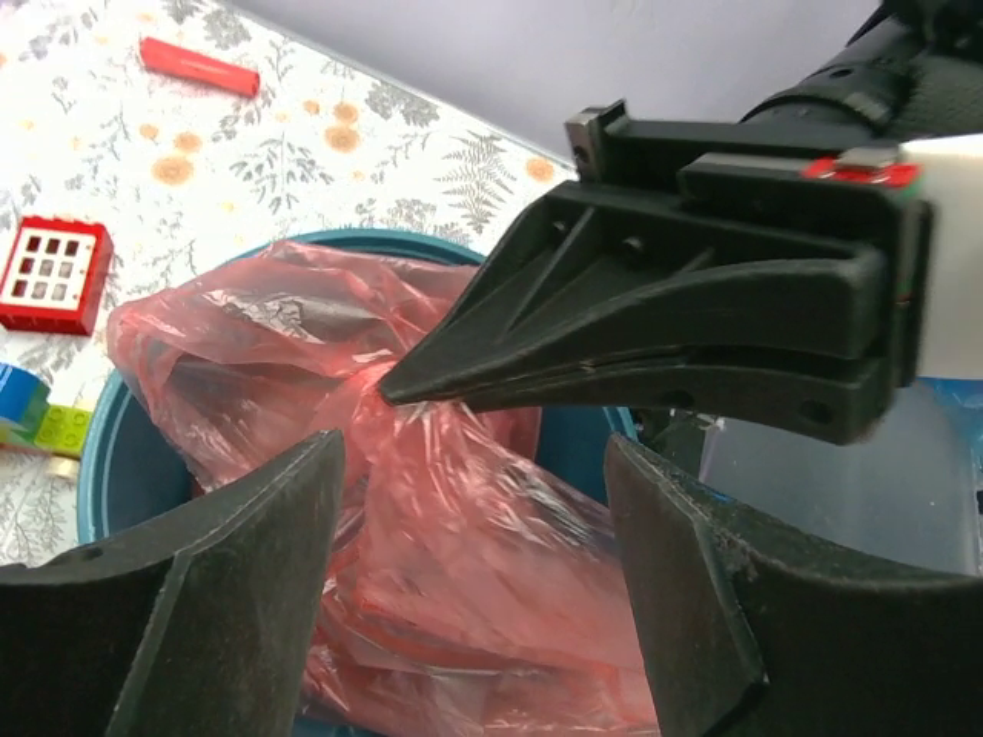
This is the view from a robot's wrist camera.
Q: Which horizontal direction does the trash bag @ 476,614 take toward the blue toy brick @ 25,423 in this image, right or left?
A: left
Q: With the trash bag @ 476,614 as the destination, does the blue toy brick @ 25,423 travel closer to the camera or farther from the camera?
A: closer
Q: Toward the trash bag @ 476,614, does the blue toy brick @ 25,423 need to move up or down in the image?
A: down
